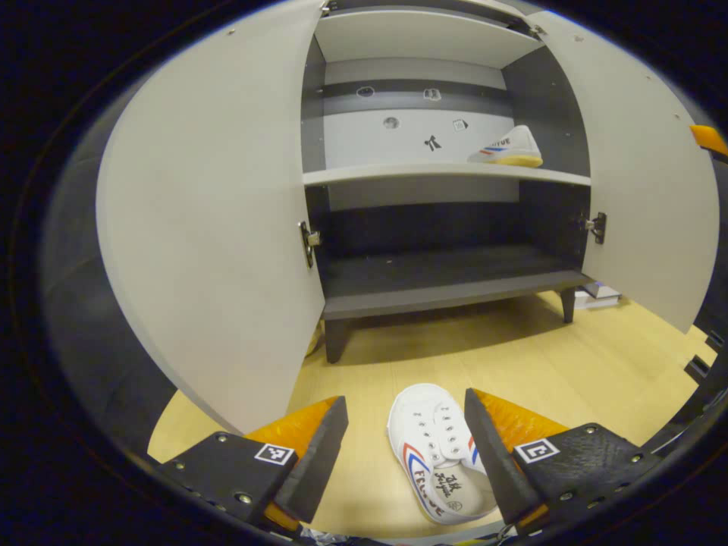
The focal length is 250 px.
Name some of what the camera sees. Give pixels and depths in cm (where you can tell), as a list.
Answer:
- shoe cabinet [442,176]
- wooden floor [510,349]: 32.3 cm
- white shoe [438,455]: 15.4 cm

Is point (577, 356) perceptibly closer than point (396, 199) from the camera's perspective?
Yes

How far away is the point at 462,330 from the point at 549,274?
0.194 m

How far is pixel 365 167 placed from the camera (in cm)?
30.1

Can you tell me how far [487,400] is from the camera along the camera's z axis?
0.104 meters

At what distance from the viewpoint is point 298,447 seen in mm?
78

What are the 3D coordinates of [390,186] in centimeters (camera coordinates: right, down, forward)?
(5.7, -22.7, 53.0)

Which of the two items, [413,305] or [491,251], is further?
[491,251]

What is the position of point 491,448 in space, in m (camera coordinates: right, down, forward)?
(0.048, 0.083, 0.064)

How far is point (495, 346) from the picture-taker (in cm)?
33.8

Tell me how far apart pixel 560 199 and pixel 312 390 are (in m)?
0.599

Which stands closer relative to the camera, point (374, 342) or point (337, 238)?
point (374, 342)

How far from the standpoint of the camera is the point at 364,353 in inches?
15.26

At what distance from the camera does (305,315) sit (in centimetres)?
27.5

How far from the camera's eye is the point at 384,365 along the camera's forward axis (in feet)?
1.161

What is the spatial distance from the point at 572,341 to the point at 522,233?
0.352 metres

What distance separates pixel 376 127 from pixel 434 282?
46.6 centimetres

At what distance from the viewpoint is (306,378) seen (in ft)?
1.134
